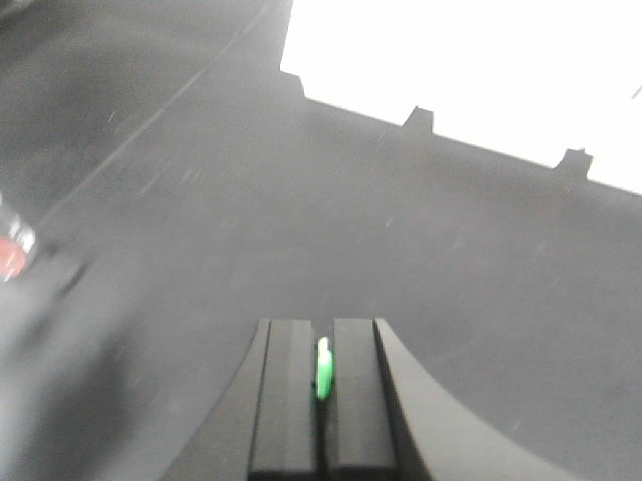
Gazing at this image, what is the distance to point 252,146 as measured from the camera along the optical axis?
0.554 meters

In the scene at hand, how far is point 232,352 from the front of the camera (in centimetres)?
41.0

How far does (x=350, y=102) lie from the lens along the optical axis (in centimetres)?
57.1

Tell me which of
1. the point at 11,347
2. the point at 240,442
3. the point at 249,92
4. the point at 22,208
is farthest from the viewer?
the point at 249,92

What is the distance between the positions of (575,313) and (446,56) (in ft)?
0.862

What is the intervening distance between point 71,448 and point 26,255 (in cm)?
20.0

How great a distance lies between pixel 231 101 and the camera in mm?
605

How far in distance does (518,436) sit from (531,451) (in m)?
0.012

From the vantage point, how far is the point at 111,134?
22.90 inches

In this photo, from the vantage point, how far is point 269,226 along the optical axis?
485 mm

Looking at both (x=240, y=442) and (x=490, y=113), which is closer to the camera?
(x=240, y=442)

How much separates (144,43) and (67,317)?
0.418 metres

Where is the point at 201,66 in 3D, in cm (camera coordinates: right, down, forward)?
(-15.7, -20.8, 65.1)

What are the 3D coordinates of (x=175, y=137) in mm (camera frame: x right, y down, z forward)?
(-168, -101, 572)

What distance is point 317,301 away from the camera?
1.423 feet

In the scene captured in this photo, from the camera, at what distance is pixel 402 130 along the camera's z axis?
0.553 meters

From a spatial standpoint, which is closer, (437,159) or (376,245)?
(376,245)
